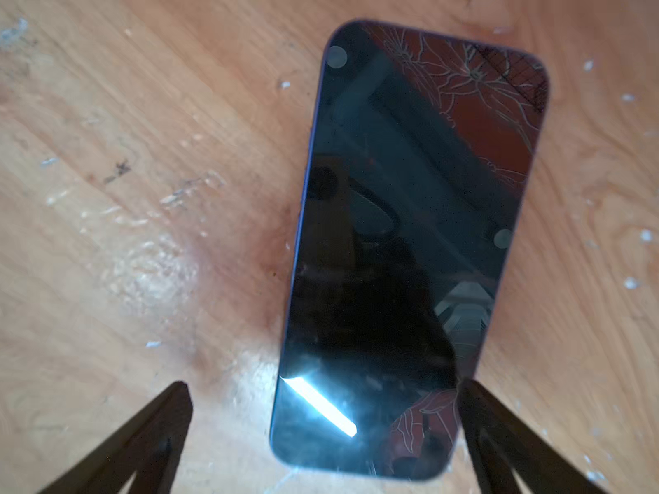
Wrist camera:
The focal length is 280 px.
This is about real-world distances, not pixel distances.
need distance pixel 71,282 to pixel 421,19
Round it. 0.15 m
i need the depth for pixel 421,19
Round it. 0.09 m
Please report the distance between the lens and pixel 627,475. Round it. 0.12 m
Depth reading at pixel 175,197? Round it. 0.09 m
